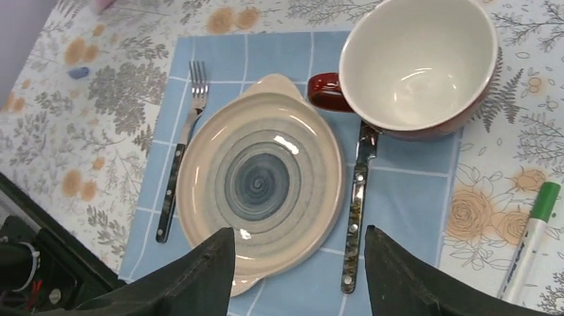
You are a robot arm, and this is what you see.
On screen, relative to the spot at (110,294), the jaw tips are higher.
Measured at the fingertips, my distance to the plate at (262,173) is 24 centimeters.
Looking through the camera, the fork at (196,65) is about 45 centimeters away.
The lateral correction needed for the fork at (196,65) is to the left.
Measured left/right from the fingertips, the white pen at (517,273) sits 16 centimeters to the right.
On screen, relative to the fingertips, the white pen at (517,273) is lower.
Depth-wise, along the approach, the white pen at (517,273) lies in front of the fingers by 5 centimeters.
